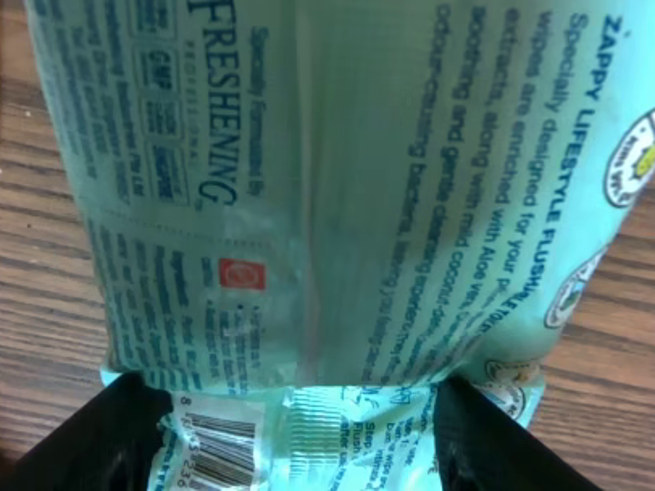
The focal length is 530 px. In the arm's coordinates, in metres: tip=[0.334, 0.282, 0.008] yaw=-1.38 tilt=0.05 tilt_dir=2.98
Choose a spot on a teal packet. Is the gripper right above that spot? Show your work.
Teal packet: at (360, 139)
Where the gripper would land: (305, 403)
Offset right in the image: about 0.007 m
Offset up in the image: about 0.053 m
Image right, in the arm's axes = (cos(yaw), sin(yaw)) = (cos(-1.38), sin(-1.38)) = (0.190, -0.982)
Image up, in the arm's axes = (-sin(yaw), cos(yaw)) = (0.982, 0.190)
Move = offset right * image right + offset up * image up = 0.007 * (0.190, -0.982) + 0.053 * (0.982, 0.190) = (0.053, 0.003) m
New position = tip + move = (0.334, 0.282) + (0.053, 0.003) = (0.387, 0.285) m
Distance to move = sqrt(0.053^2 + 0.003^2) = 0.053 m
Lined up (within 0.02 m)? 0.053 >= 0.02, so no
